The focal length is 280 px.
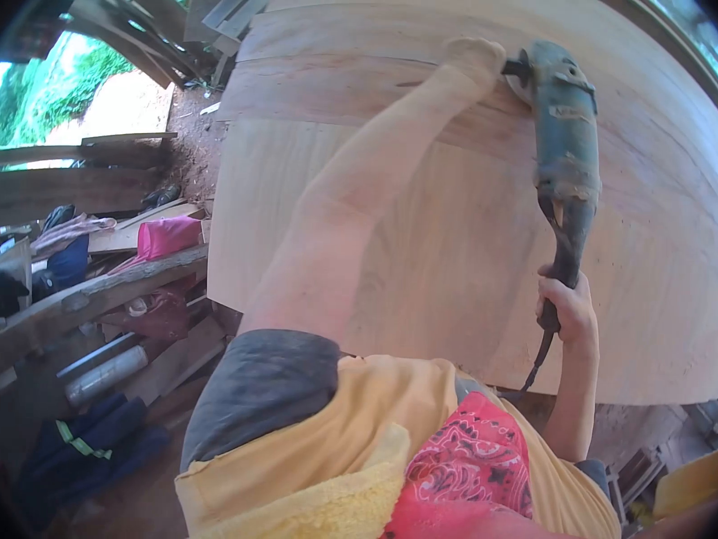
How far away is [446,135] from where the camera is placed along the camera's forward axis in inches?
16.02

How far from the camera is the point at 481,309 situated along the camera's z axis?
452 millimetres

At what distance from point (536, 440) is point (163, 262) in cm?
122.6

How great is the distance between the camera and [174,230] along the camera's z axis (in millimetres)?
982

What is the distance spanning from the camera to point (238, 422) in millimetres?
136

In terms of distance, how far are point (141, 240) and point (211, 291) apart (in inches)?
25.81

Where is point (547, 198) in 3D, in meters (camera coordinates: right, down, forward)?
(0.257, -0.097, 0.304)

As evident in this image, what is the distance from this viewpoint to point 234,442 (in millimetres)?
128

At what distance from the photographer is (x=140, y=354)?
3.388 ft

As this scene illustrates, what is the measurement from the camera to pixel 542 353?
0.355m

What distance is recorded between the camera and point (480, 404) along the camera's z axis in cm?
19.1

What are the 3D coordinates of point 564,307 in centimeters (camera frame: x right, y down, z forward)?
(27.1, 5.0, 28.9)

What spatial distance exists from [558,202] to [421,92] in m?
0.223

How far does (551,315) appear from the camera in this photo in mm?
334

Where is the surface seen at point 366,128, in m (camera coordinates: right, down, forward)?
(0.007, -0.148, 0.264)
